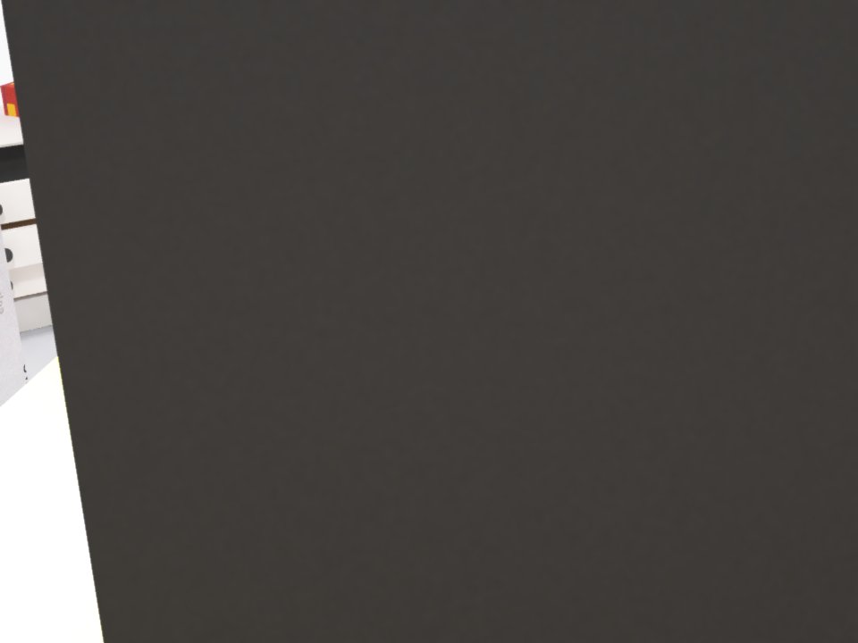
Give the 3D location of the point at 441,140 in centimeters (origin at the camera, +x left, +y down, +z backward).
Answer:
(-0.2, -3.1, -17.8)

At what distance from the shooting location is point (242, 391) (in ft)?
0.69

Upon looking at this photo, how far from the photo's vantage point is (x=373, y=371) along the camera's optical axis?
0.662 feet

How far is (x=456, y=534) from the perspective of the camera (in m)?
0.21

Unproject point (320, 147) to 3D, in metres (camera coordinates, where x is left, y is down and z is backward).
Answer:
(0.019, -0.030, -0.184)

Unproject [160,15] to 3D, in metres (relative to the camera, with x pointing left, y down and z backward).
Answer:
(0.046, -0.052, -0.179)

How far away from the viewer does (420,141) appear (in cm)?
17.9

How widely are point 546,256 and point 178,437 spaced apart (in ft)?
0.29

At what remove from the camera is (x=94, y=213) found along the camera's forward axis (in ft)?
0.66

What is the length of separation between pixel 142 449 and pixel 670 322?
0.11 m

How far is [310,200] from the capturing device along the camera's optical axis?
189 mm

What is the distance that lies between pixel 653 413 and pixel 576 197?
0.04 meters

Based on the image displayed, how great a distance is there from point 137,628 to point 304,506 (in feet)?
0.20

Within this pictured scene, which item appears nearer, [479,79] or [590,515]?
[479,79]

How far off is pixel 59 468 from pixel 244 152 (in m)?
0.21

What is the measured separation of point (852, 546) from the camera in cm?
19.6

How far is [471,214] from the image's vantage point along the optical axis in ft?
0.60

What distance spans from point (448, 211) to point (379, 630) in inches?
3.95

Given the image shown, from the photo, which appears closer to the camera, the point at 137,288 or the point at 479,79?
the point at 479,79

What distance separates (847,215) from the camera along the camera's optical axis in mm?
169
